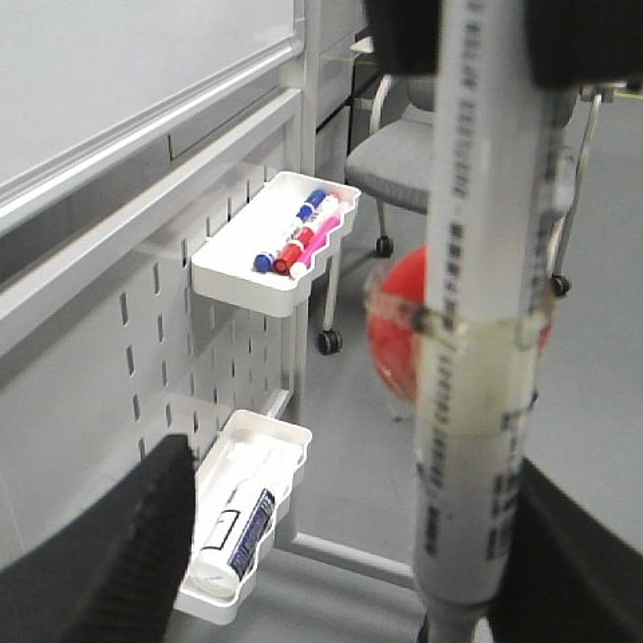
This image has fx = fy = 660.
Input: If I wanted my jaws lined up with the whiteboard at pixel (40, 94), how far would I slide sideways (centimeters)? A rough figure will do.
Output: Left 13 cm
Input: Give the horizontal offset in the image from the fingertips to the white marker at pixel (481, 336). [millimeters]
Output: Right 17 mm
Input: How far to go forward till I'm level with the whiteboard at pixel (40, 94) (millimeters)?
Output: 224 mm
